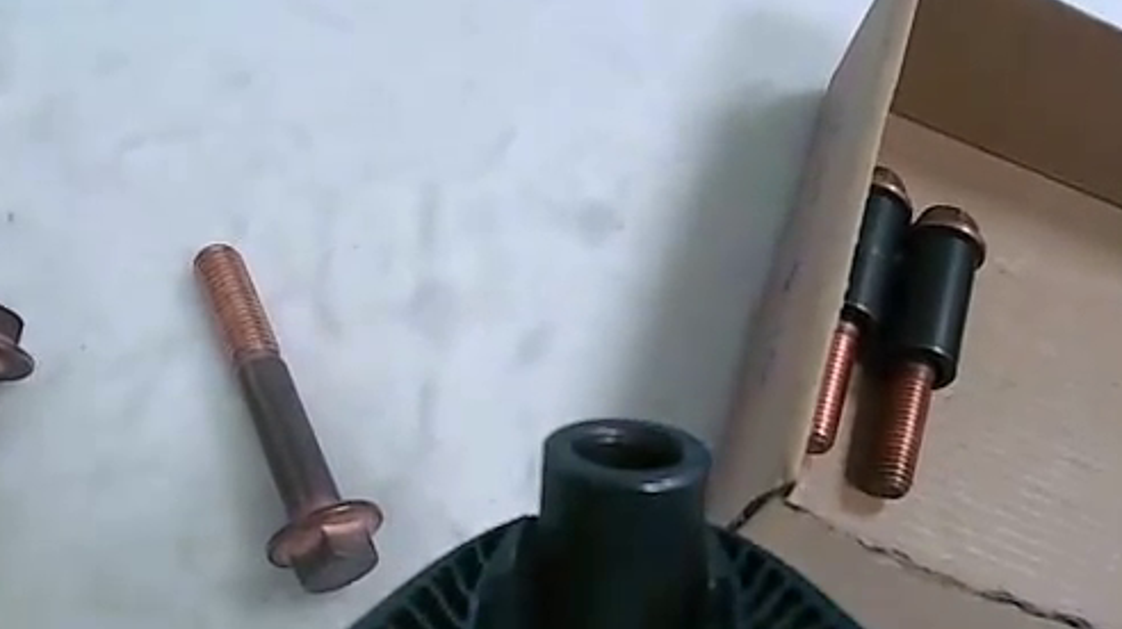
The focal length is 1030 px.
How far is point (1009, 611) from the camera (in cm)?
17.4
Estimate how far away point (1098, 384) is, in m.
0.27
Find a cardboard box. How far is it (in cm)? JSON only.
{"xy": [1054, 69], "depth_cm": 25.8}
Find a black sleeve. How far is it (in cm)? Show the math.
Location: (623, 616)
Edge pixels: (530, 591), (710, 591)
Size in the image = 710 − 530 = 180 px
Physical size ≈ 2.1 cm
Depth = focal length × physical size ÷ size in the image = 1030 × 2.1 ÷ 180 = 12.0 cm
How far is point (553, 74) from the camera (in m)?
0.28
